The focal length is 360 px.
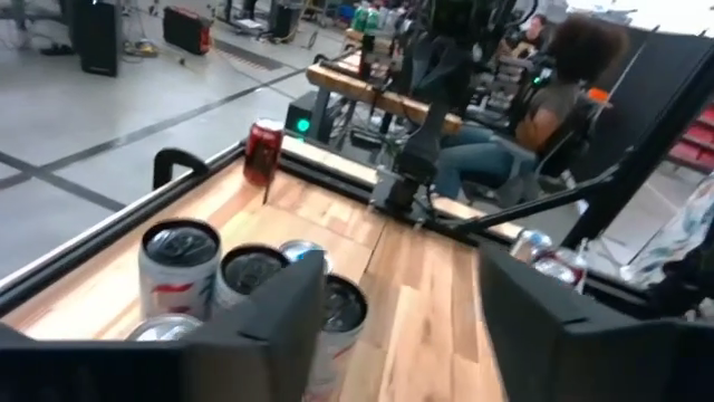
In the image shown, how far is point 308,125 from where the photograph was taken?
224.2 centimetres

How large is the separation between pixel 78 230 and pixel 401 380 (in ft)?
5.63

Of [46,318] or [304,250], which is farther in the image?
[46,318]

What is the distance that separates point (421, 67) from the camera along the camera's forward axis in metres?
0.37

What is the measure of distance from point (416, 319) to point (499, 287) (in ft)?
1.62

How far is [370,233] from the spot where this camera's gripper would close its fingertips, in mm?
599

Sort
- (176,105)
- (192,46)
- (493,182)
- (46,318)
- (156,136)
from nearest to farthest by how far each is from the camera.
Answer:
(46,318)
(493,182)
(156,136)
(176,105)
(192,46)

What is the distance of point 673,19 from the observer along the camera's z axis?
374.4cm

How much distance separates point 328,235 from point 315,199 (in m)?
0.18

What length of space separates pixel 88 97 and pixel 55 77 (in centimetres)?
39.9

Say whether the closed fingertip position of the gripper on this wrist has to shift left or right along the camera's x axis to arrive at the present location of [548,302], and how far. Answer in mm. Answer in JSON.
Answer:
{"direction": "right", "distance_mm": 26}

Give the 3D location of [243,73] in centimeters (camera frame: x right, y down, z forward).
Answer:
(-131.2, -148.6, 409.2)

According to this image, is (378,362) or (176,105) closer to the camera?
(378,362)

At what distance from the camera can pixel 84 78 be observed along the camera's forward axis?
284.4 centimetres

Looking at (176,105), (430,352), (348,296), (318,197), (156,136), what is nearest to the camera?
(348,296)

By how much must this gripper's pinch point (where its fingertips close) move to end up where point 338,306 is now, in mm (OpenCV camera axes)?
(-25, 55, 151)

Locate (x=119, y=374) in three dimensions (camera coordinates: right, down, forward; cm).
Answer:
(-2.4, 1.7, 3.6)

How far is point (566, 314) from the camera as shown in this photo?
6.5 centimetres

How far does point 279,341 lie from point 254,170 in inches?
26.73

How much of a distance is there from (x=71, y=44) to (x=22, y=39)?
0.39 meters

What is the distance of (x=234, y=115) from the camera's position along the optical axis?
10.124ft

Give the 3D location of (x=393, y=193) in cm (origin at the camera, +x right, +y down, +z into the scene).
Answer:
(7.3, -2.2, 77.9)

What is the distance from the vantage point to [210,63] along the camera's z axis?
4.13 meters

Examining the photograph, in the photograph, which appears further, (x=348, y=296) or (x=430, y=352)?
(x=430, y=352)

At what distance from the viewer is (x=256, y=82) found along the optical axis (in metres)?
3.93

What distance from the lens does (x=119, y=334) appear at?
395 mm

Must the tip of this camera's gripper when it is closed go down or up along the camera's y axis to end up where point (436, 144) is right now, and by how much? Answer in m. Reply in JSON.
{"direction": "up", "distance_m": 0.137}
